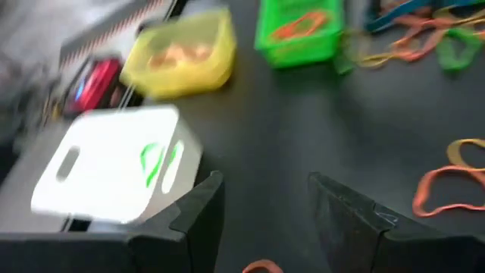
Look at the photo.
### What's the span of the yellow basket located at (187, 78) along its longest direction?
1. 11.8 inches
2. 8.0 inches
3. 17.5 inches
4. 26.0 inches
2

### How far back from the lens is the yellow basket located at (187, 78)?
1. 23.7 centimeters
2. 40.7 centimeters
2

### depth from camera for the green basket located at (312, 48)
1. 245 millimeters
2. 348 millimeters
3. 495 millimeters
2

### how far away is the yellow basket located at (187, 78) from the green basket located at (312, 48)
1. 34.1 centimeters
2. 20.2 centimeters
2

